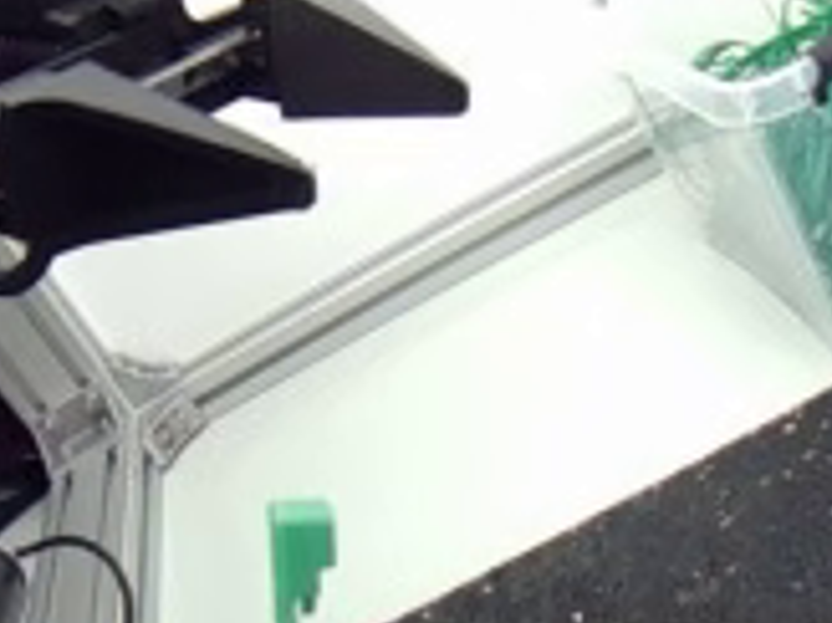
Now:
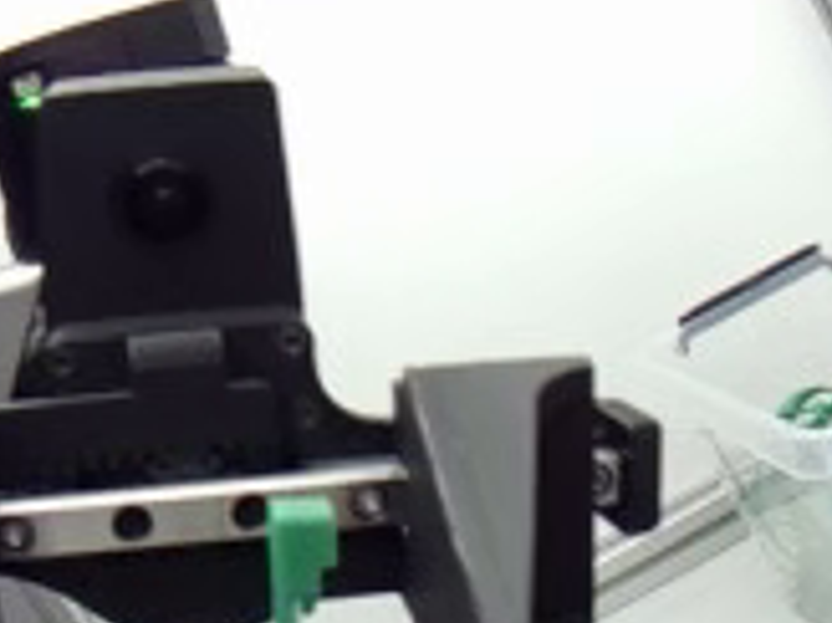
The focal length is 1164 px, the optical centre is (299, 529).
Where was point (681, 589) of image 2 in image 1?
[599, 218]
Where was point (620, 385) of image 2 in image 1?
[536, 30]
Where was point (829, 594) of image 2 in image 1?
[741, 229]
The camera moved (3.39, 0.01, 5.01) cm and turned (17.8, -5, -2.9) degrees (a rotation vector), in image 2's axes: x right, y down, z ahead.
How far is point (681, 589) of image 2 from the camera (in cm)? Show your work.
Same point in image 1: (599, 218)
Lens distortion: too large to triangulate
Estimated depth: about 76.5 cm
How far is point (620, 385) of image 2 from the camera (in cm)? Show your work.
Same point in image 1: (536, 30)
Lens distortion: too large to triangulate
Estimated depth: about 79.2 cm
